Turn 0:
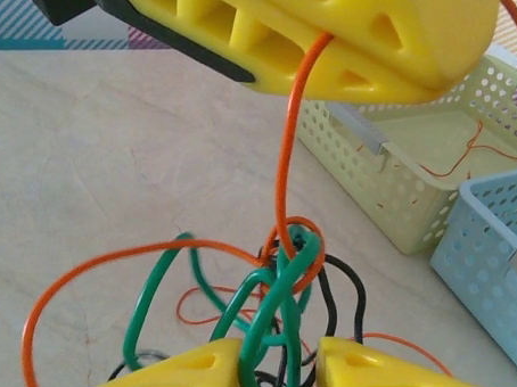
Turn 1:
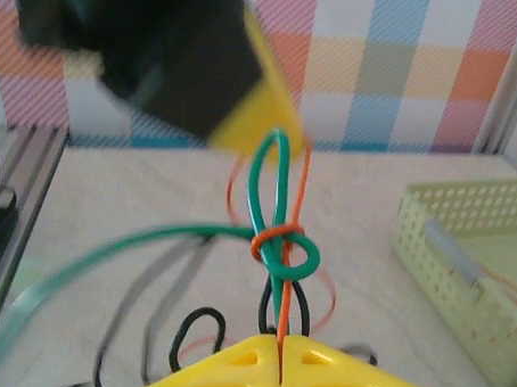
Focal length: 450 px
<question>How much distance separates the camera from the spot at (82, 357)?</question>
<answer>approximately 35.4 cm</answer>
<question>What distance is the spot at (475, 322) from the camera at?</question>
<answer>approximately 37.2 cm</answer>
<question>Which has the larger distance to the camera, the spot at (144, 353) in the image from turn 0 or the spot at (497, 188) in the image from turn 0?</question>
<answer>the spot at (497, 188) in the image from turn 0</answer>
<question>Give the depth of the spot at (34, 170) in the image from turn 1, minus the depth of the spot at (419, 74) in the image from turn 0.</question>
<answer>50.6 cm</answer>
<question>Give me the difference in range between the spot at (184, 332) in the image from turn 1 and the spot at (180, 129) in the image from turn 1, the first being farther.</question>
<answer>approximately 20.7 cm</answer>
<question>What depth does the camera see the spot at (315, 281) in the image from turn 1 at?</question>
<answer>approximately 45.2 cm</answer>
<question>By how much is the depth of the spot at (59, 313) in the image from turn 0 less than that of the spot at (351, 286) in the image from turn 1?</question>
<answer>16.1 cm</answer>
